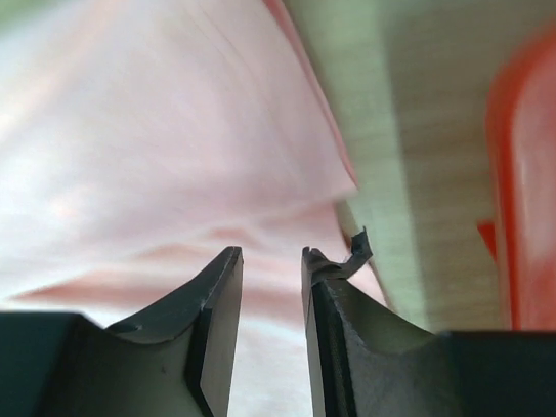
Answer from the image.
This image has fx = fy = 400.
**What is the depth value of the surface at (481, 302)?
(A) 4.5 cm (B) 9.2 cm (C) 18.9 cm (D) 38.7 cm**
(C) 18.9 cm

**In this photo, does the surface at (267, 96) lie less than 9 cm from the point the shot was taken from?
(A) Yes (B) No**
(B) No

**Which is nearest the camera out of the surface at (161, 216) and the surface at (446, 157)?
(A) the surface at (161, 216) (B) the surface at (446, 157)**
(B) the surface at (446, 157)

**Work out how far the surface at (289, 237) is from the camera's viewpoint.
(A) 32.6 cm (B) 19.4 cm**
(B) 19.4 cm

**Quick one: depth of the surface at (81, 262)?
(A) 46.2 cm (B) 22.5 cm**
(B) 22.5 cm

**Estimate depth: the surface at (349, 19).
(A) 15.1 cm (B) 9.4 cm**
(A) 15.1 cm

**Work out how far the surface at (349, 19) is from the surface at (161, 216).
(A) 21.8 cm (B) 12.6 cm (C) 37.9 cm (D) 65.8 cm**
(B) 12.6 cm

